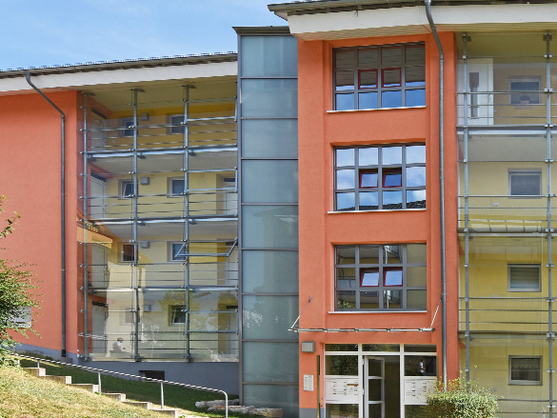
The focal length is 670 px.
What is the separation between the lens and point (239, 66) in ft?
62.2

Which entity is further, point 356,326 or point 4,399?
point 356,326

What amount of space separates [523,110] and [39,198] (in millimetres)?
15607

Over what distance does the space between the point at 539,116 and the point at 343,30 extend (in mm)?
5285

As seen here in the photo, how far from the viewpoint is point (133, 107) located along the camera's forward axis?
77.1 ft

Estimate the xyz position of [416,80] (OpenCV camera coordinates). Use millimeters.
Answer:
(3458, -3212, 16576)

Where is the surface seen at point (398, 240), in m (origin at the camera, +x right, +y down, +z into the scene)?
(2.92, 0.76, 16.02)

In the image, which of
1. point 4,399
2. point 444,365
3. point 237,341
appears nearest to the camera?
point 4,399

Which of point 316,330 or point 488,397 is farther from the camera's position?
point 316,330

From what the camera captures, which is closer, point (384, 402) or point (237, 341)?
point (384, 402)

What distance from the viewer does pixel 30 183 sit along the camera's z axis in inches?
922

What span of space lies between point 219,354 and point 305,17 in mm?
10281

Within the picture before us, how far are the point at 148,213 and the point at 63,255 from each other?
9.53 ft

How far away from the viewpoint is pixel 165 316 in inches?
861

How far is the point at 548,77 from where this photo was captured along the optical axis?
15.7 metres

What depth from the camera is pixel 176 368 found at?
828 inches

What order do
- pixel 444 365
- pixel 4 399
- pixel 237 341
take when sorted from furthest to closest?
pixel 237 341
pixel 444 365
pixel 4 399

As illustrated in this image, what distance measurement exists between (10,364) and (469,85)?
12892mm

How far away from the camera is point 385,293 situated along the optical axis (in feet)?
52.9

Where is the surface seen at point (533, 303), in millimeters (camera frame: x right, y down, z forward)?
(6102, 2247, 15221)

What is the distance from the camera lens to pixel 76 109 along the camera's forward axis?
23045mm

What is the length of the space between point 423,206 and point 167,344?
9.89m

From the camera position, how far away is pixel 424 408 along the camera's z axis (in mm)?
15114
